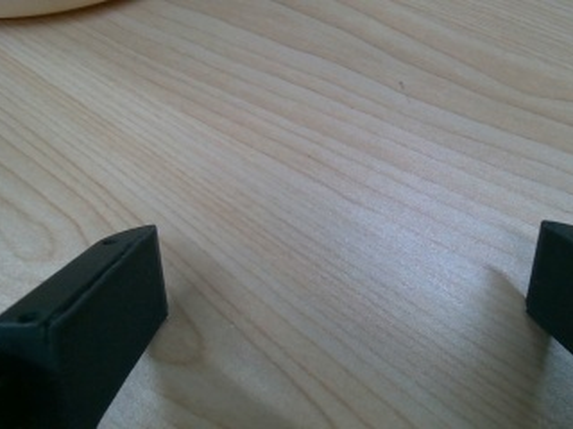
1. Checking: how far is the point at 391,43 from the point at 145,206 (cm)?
10.2
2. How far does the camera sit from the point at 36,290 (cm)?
6.3
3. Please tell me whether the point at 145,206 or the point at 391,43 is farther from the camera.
point at 391,43
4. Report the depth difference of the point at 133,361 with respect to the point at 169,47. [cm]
-6.9
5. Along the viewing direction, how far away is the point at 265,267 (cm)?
10.4
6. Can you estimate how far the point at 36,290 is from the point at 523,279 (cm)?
10.7
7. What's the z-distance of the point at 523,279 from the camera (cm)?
9.8
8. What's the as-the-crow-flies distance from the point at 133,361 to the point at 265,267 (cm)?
4.0
